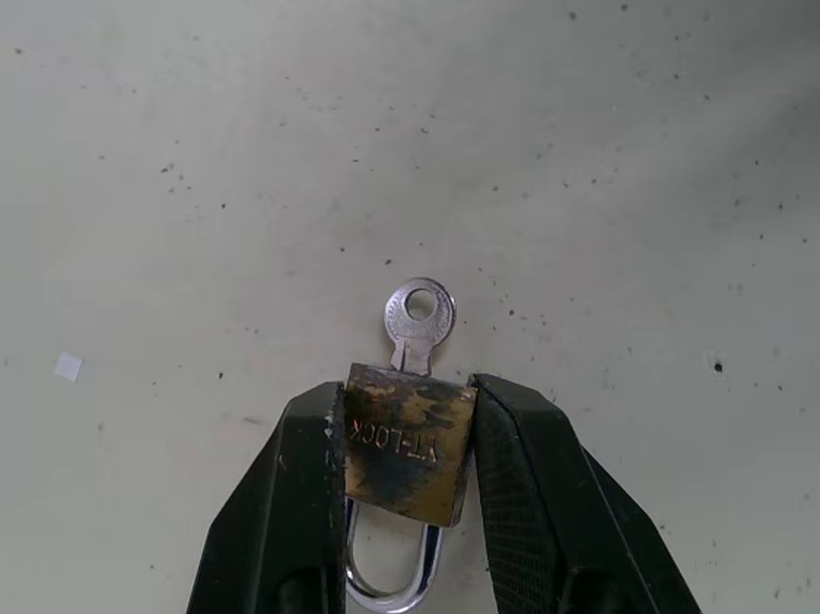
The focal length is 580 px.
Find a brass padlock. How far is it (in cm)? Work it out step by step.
Location: (404, 444)
Endpoints: (391, 511), (415, 375)
Size in pixels = √((415 − 391)² + (511 − 375)²) = 138 px
Real size ≈ 2.3 cm
Depth = focal length × real size ÷ size in pixels = 580 × 2.3 ÷ 138 = 9.7 cm
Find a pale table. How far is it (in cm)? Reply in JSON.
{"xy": [105, 175], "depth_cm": 12.1}
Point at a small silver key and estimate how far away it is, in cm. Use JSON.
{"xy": [420, 321], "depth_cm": 10.4}
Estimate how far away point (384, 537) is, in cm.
10.2
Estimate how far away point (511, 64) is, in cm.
10.8
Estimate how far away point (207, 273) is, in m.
0.117
